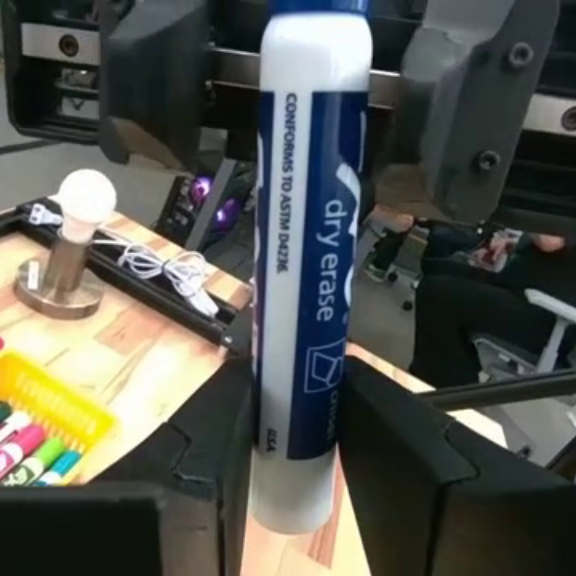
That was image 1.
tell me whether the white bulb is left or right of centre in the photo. Left
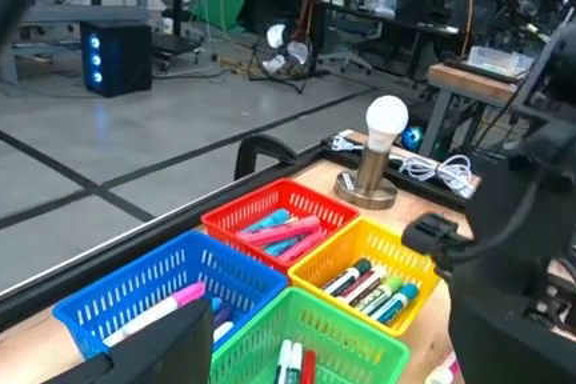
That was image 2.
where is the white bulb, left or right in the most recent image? Right
